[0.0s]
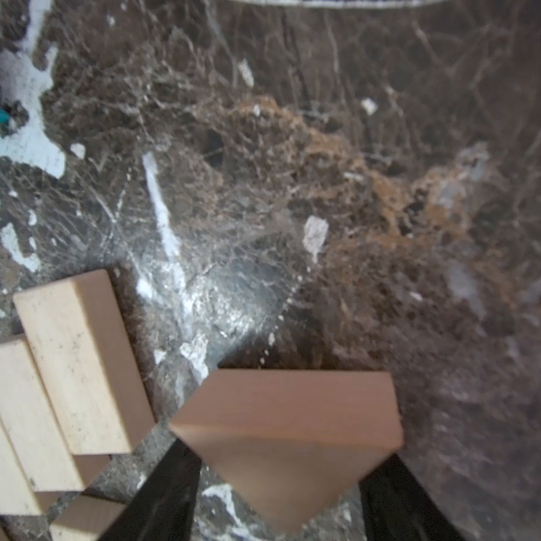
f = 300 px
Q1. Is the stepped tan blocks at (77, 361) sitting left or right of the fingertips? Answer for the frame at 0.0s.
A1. left

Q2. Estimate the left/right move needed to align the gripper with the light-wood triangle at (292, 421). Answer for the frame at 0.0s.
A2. right by 3 millimetres

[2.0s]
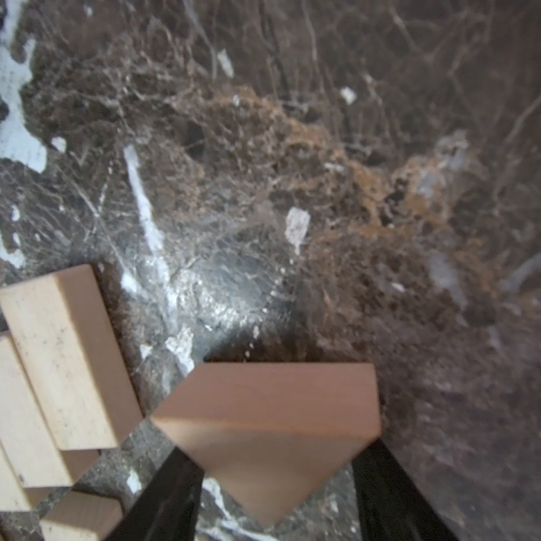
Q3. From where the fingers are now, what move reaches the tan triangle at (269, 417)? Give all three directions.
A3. left by 2 millimetres; up by 27 millimetres; back by 12 millimetres

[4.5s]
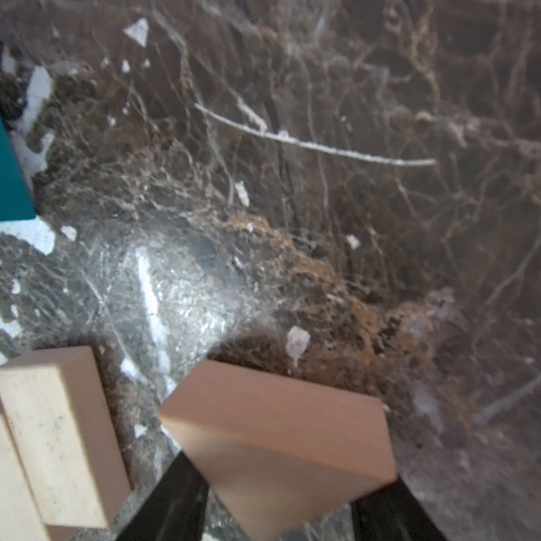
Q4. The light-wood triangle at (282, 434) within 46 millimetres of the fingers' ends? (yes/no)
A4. yes

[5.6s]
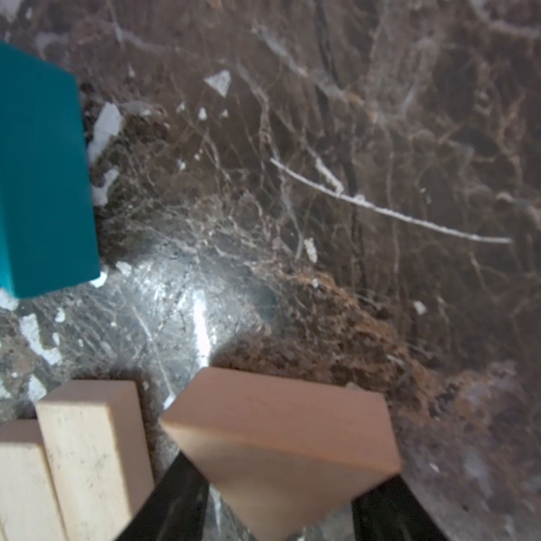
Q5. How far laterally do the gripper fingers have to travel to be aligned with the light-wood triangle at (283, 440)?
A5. right by 1 millimetre

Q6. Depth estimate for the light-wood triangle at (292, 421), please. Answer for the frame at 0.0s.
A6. 73 millimetres

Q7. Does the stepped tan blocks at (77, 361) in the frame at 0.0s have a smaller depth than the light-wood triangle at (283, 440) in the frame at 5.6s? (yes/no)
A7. no

